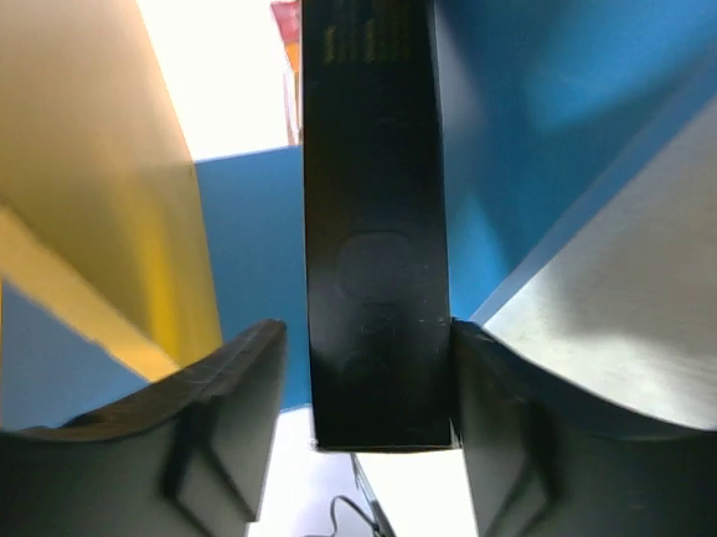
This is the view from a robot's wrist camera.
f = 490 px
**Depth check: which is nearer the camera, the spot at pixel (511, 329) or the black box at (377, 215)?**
Looks like the black box at (377, 215).

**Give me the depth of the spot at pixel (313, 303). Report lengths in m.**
Close to 0.128 m.

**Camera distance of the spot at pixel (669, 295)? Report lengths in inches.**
I'd say 4.6 in.

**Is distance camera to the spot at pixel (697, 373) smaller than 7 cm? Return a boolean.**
False

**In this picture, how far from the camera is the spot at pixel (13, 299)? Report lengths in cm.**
Close to 31.9 cm.

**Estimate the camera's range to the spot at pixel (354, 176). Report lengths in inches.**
Approximately 5.1 in.

